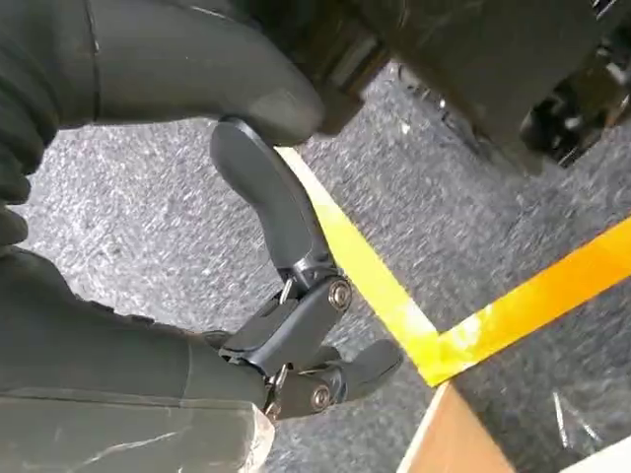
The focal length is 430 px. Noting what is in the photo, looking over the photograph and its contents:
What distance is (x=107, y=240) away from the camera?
3.128 feet

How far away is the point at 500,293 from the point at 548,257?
80 millimetres

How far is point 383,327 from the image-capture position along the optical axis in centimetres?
68.8

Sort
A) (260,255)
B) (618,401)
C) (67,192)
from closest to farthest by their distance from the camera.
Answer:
(618,401) → (260,255) → (67,192)

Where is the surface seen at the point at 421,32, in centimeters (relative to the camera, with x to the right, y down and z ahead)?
(3.1, -6.1, 12.6)

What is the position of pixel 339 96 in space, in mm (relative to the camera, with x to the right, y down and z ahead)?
(8, -48, 147)

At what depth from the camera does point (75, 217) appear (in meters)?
0.993

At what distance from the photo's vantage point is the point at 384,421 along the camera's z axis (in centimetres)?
70.2

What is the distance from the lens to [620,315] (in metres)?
0.536

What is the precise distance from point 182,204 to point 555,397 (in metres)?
0.714

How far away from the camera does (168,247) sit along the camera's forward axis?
878mm

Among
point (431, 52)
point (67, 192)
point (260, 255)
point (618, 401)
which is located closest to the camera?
point (431, 52)

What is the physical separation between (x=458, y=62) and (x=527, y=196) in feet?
1.641

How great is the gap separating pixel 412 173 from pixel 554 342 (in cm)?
30.8

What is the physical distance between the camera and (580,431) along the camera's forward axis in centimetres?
56.6

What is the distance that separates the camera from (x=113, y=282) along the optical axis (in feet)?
3.143

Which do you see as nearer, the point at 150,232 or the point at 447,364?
the point at 447,364

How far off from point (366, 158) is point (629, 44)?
48.6cm

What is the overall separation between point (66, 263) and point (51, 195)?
0.167 meters

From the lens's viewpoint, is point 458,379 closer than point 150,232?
Yes

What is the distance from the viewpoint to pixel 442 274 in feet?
2.092

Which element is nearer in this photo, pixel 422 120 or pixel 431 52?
pixel 431 52

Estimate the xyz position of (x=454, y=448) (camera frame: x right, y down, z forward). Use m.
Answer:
(0.171, 0.263, 0.519)
